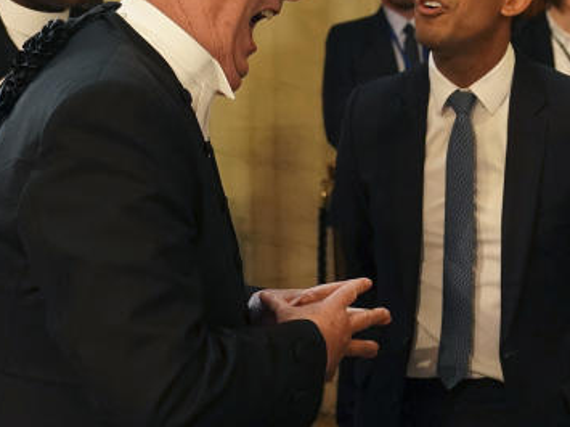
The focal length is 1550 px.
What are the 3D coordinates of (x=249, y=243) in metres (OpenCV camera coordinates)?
(-0.13, 0.11, 5.93)

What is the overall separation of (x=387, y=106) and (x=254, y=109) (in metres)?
3.03

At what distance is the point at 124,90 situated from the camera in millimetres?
1782

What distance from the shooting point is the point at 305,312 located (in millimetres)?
2027

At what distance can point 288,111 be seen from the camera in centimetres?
593

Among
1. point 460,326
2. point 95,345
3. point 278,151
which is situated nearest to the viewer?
point 95,345

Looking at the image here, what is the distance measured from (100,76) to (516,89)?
1.15m

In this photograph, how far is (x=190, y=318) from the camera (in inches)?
68.6

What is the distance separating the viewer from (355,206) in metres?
2.88

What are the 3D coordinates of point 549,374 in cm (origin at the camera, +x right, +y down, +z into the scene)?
(46, 28, 269)

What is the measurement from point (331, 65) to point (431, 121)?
2.87 metres

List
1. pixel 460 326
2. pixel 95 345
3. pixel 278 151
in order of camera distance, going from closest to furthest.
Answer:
pixel 95 345 → pixel 460 326 → pixel 278 151

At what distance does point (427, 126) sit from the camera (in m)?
2.82

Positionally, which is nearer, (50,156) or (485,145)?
(50,156)

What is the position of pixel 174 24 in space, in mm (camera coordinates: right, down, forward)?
(-138, -236, 1947)

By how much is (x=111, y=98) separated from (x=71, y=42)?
235 mm

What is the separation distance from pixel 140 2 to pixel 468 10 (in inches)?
37.4

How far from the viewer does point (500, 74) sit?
9.10 feet

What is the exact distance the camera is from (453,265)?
8.97 feet

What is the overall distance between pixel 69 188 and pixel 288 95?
422cm

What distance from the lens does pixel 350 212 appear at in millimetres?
2886

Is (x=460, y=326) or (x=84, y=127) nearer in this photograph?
(x=84, y=127)

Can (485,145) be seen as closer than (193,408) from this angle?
No
